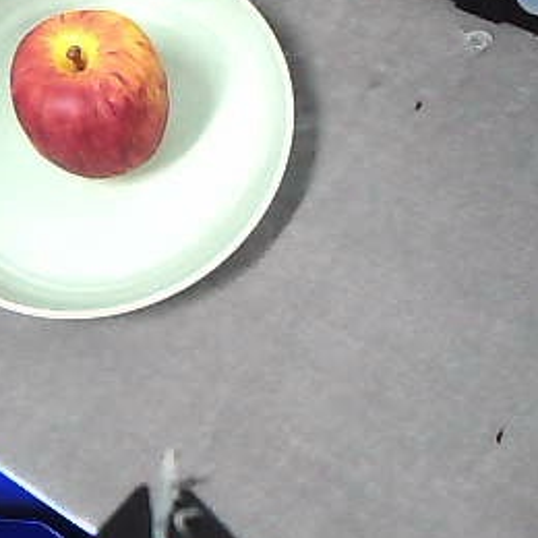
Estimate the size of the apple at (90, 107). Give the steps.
Real size ≈ 7.3 cm
Edge pixels: (90, 11), (90, 176)
Size in pixels = 176 - 11 = 165 px
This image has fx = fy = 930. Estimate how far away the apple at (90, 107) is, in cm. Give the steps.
Depth = focal length * real size / size in pixels = 930 * 7.3 / 165 = 41.1 cm
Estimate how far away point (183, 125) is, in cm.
46.7
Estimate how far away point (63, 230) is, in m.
0.458
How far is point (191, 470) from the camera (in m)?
0.423
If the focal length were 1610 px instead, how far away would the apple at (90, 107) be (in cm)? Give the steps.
Depth = focal length * real size / size in pixels = 1610 * 7.3 / 165 = 71.2 cm
